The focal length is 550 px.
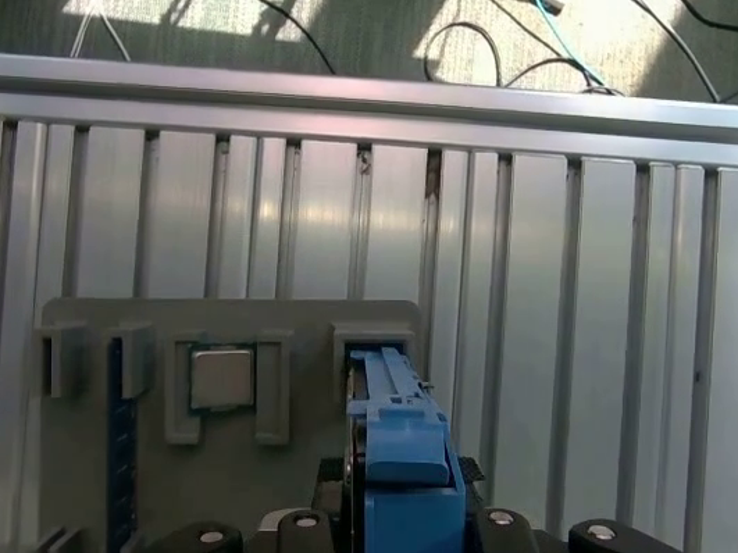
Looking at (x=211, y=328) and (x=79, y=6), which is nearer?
(x=211, y=328)

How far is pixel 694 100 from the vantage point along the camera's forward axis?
1.192 metres

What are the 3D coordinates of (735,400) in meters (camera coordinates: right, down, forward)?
(0.210, 0.071, 0.317)

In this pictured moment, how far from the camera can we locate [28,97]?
0.303 meters

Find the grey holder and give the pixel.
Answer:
(96, 321)

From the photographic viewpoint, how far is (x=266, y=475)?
29.6 cm

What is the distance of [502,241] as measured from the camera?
1.032 ft

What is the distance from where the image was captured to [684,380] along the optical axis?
317 mm

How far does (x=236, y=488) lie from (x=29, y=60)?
265 mm

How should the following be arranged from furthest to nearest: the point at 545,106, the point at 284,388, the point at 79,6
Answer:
1. the point at 79,6
2. the point at 545,106
3. the point at 284,388

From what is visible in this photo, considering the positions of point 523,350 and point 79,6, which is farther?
point 79,6

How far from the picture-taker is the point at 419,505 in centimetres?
11.8

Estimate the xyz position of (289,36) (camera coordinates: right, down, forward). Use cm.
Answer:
(-16.8, -50.7, 115.3)

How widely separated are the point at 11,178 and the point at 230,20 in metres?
0.977

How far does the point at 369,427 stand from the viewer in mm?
134

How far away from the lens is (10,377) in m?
0.301

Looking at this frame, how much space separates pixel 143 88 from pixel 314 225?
12.4 centimetres

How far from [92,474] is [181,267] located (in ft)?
0.397

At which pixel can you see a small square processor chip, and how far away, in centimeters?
(220, 377), 28.7 centimeters
